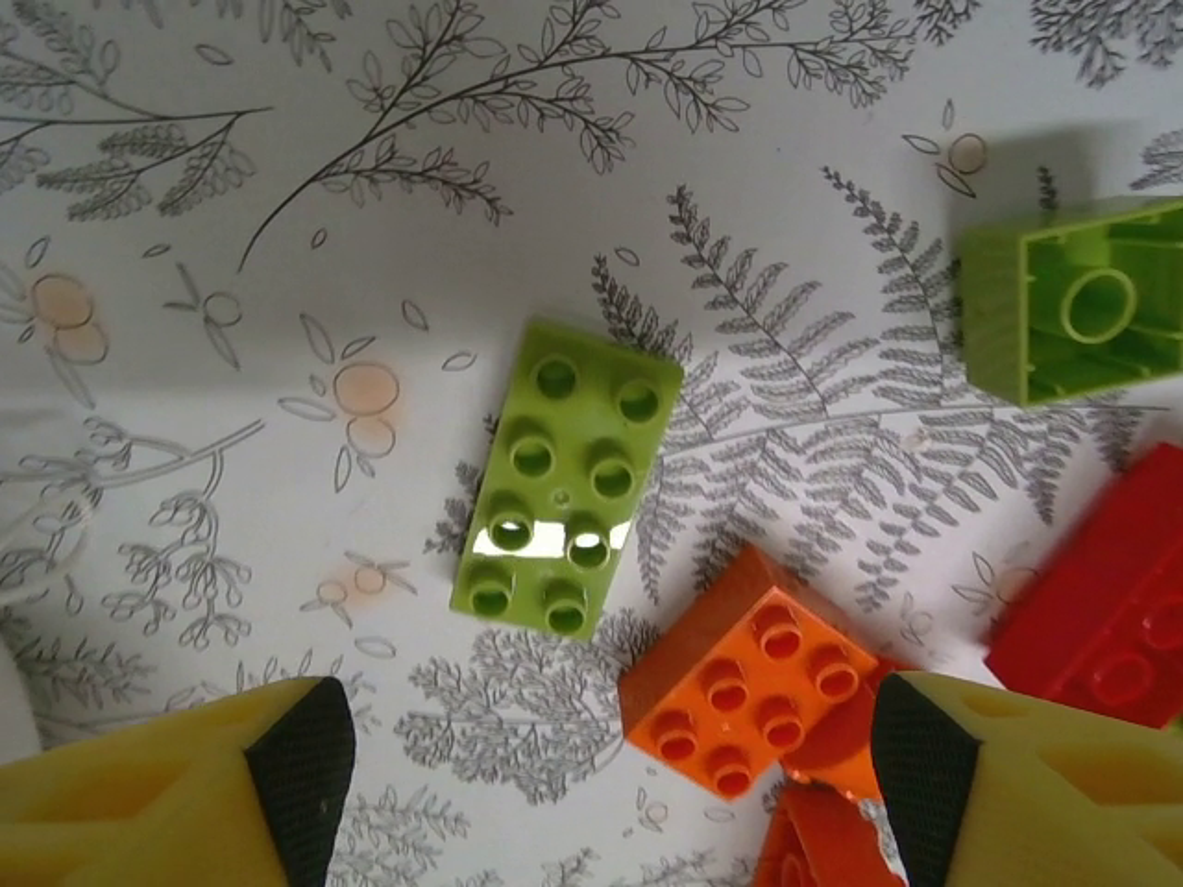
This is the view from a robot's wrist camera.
Question: What displacement of the orange brick near (729, 693), in camera-frame left/right, up/down and forward/back, would make it coincide with the light green lego near (1069, 294)?
Answer: Right: 55 mm, then up: 78 mm, then back: 26 mm

Question: In image coordinates, must the orange brick near (729, 693) move up or down to reach the green brick near (588, 405)?
Answer: Up

Question: Please say whether the green brick near (588, 405) is too wide for gripper fingers that open to 50 mm. True or false?
Answer: False

Question: In terms of the image's left and right, which way does the light green lego near (1069, 294) go to reach the green brick near (588, 405)?
Answer: Left

